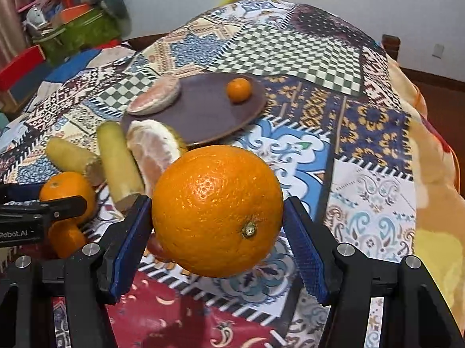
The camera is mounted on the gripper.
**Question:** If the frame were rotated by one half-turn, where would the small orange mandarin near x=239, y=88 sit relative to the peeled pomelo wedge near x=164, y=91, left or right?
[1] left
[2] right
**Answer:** 1

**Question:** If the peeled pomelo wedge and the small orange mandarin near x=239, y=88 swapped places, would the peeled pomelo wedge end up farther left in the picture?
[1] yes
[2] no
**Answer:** 2

